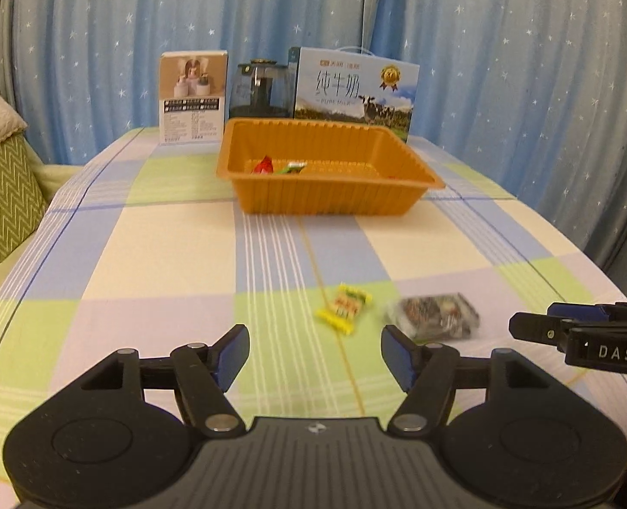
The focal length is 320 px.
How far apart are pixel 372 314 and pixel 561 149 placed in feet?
3.729

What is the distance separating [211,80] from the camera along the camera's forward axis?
53.4 centimetres

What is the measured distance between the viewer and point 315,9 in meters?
0.721

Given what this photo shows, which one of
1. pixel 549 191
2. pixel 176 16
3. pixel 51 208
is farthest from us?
pixel 549 191

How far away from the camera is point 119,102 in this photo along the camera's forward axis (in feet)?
2.789

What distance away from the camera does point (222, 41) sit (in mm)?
760

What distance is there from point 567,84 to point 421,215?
3.064 feet

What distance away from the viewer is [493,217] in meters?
0.462

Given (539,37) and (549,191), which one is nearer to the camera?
(539,37)

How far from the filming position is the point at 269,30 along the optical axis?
75.5cm

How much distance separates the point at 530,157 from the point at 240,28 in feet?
3.436

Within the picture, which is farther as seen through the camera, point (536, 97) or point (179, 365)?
point (536, 97)

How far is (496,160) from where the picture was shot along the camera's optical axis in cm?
89.4

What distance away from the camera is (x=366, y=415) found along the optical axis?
0.191 metres

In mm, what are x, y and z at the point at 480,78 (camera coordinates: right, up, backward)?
(499, 530, -762)

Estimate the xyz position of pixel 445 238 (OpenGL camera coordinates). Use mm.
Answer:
(170, 21, -389)

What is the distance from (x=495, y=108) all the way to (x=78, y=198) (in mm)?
1071

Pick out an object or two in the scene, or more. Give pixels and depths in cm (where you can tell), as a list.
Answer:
- orange tray (324, 200): 37.7 cm
- green cushion (6, 195)
- milk carton (354, 90): 61.4 cm
- dark glass jug (262, 90)
- red snack (264, 165)
- yellow candy (344, 307): 25.7 cm
